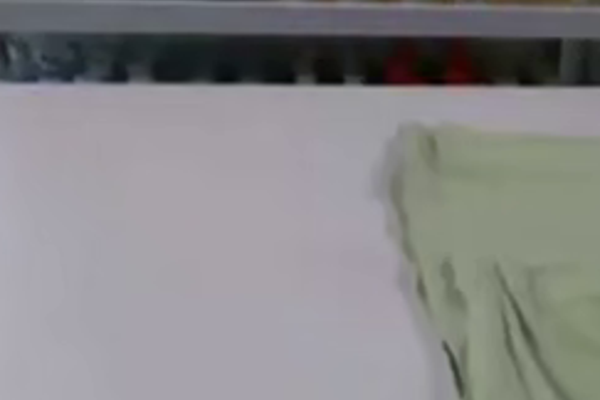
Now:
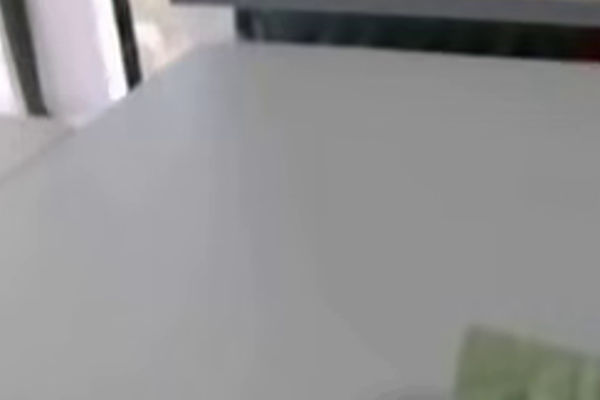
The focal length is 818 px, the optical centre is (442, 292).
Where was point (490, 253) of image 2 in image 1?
[287, 367]
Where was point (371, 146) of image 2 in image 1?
[120, 217]
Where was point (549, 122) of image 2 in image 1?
[353, 163]
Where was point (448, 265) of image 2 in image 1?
[228, 395]
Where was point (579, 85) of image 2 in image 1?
[385, 112]
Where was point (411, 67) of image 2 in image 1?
[175, 103]
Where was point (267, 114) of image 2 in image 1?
out of view
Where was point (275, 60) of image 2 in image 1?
out of view
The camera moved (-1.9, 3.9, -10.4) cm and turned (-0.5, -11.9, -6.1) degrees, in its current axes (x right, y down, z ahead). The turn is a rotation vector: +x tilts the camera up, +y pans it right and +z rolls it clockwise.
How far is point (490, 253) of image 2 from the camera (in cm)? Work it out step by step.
Match in image 1: (287, 367)
Lens distortion: small
Corrected for the turn = (287, 367) rotated by (0.5, 11.9, 6.1) degrees = (452, 351)
Shift in y = 351 - 253 = 98 px
Pixels from centre = 351 - 292 = 59 px
Depth = (focal length · move down - pixels from centre · move ahead) / shift = (818 · 3.9 - 59 · (-10.4)) / 98 = (3190.2 - (-613.6)) / 98 = 3803.8 / 98 = 38.8 cm
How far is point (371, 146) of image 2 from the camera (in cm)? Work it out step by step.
Match in image 1: (120, 217)
Lens distortion: small
Corrected for the turn = (120, 217) rotated by (0.5, 11.9, 6.1) degrees = (313, 191)
Shift in x = 313 - 371 = -58 px
Pixels from centre = 313 - 442 = -129 px
Depth = (focal length · move right - pixels from centre · move ahead) / shift = (818 · (-1.9) - (-129) · (-10.4)) / (-58) = (-1554.2 - 1341.6) / (-58) = -2895.8 / (-58) = 49.9 cm
